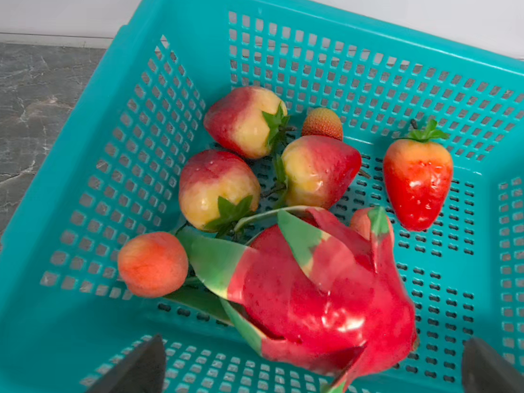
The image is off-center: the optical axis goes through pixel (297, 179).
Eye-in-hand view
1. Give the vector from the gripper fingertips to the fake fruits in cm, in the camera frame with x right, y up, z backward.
(1.2, 5.4, -14.6)
